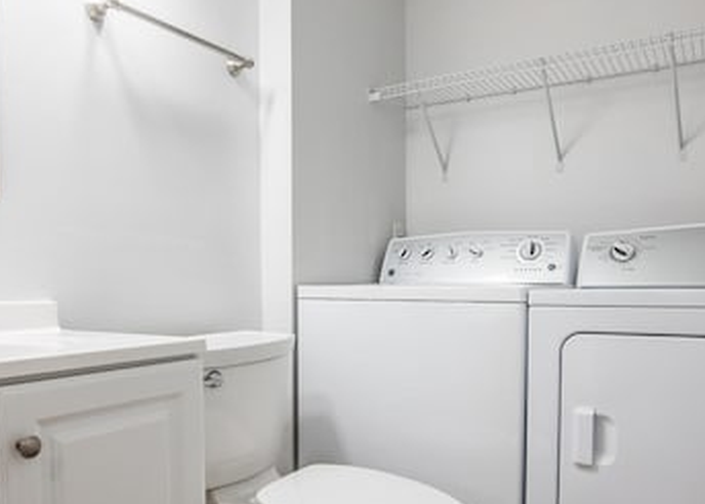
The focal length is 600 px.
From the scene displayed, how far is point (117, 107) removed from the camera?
1.50 meters

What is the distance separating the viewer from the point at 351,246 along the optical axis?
7.54 feet

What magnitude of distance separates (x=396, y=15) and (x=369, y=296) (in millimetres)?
1407

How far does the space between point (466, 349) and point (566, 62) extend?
120 centimetres

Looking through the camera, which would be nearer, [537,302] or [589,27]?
[537,302]

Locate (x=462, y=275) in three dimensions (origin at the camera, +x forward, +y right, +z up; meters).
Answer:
(2.22, 0.37, -0.08)

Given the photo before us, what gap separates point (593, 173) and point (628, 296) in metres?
0.90

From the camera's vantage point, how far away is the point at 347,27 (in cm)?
229

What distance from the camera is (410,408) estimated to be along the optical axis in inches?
73.1

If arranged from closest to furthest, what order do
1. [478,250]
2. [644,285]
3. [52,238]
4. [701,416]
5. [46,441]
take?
[46,441], [52,238], [701,416], [644,285], [478,250]

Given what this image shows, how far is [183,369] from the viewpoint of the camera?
1.08 meters

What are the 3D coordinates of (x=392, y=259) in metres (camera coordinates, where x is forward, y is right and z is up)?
(2.41, 0.14, -0.02)

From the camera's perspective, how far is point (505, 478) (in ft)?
5.77

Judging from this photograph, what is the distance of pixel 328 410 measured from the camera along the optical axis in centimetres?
198

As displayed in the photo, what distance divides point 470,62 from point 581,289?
4.21ft

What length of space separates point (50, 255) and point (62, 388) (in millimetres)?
585

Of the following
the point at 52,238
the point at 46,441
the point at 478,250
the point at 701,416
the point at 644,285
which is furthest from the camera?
the point at 478,250

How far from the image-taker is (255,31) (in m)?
2.01

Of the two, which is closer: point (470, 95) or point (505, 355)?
point (505, 355)

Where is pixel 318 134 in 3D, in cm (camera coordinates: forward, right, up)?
(211, -13, 42)

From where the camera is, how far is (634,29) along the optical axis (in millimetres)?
2360

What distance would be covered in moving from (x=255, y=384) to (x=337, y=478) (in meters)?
0.30

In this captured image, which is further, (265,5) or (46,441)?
(265,5)
